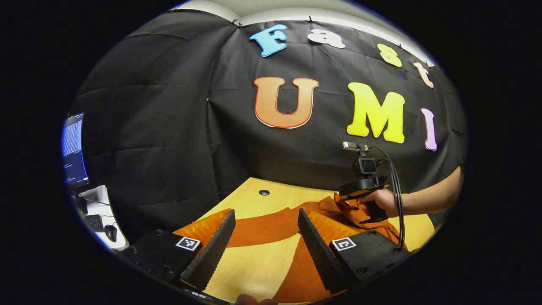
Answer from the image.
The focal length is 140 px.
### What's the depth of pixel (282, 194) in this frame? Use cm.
60.9 centimetres

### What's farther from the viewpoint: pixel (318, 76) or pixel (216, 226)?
Pixel (318, 76)

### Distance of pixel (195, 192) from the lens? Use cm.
67.0 centimetres

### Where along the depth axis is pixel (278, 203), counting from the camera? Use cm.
52.7 centimetres

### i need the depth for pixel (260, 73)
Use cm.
58.0 centimetres

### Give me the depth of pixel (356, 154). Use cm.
53.1 centimetres

